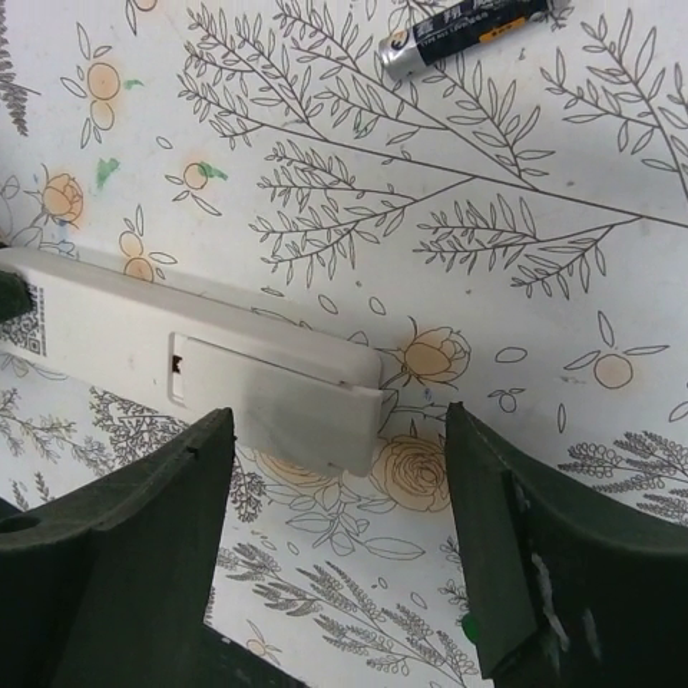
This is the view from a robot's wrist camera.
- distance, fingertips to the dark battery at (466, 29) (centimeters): 9.8
